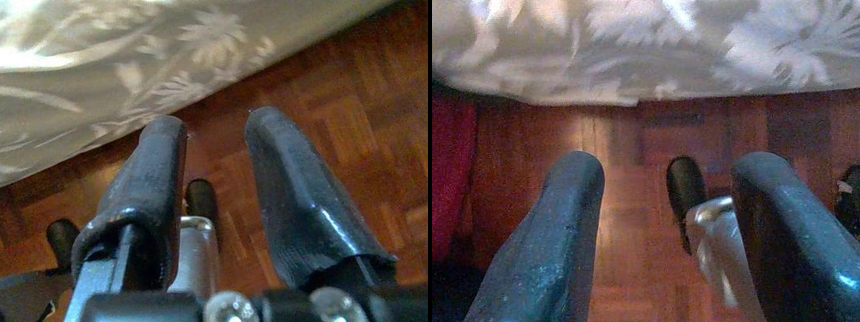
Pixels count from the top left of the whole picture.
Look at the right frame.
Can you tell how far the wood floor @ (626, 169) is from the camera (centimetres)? 68.3 centimetres
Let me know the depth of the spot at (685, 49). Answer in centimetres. 34.3 centimetres
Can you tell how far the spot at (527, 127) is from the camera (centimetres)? 68.2 centimetres
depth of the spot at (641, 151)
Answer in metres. 0.679 metres
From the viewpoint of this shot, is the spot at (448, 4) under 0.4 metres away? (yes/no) yes
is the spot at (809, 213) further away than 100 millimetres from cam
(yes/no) no
